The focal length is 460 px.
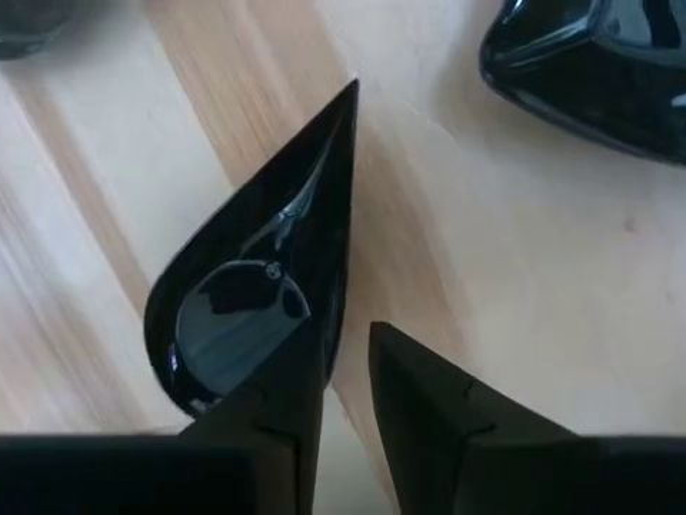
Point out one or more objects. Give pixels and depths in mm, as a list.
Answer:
- teardrop-shaped plate [259,279]: 108 mm

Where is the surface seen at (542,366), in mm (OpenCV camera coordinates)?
(53, 29, 128)

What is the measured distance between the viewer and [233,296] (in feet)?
0.360

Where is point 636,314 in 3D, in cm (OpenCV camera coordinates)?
(7.3, 1.4, 12.2)

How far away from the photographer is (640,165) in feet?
0.370

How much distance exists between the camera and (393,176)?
0.119 metres

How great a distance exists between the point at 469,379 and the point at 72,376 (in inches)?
5.20

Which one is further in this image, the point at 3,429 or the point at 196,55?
the point at 3,429

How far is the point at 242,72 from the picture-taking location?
115mm

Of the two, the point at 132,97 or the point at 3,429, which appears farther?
the point at 3,429

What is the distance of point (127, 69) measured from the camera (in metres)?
0.117

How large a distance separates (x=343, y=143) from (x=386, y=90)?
2.0cm

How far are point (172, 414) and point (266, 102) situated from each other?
0.333ft

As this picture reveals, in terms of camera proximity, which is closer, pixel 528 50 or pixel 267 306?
pixel 528 50

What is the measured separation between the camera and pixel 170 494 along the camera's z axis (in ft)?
0.113

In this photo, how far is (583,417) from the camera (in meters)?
0.131

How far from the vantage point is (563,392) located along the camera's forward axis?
0.426 feet

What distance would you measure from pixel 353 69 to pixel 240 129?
0.032 meters
